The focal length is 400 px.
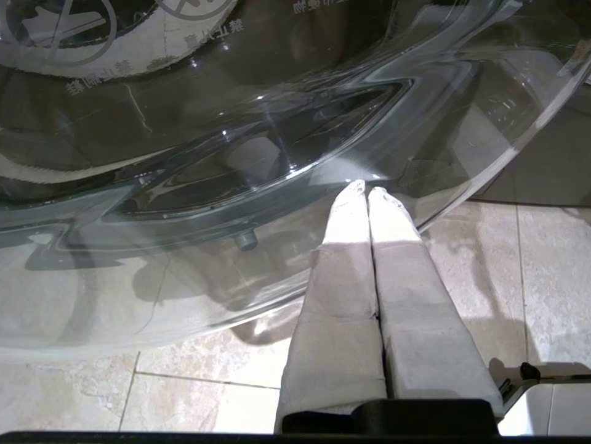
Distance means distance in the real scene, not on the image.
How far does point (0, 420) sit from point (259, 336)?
1.398 ft

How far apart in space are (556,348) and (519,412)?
0.323 meters

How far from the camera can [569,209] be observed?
74.8 cm

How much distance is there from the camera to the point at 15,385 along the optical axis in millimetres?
699

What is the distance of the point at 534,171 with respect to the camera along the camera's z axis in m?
0.631

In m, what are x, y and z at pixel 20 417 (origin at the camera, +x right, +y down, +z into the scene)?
(-0.441, 0.314, 0.680)

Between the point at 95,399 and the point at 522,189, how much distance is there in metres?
0.811

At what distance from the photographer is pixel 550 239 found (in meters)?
0.727

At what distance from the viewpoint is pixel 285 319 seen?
709mm

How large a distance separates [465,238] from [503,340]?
19.2cm

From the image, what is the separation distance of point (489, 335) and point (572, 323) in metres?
0.153

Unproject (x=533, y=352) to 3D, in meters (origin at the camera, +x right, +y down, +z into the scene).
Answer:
(0.407, 0.223, 0.654)

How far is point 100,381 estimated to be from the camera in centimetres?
69.2

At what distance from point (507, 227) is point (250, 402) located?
1.843ft

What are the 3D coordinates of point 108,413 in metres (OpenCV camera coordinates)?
(-0.301, 0.309, 0.671)

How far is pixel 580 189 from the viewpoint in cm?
67.5

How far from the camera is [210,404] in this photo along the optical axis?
0.665 metres

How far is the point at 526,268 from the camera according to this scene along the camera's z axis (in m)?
0.709
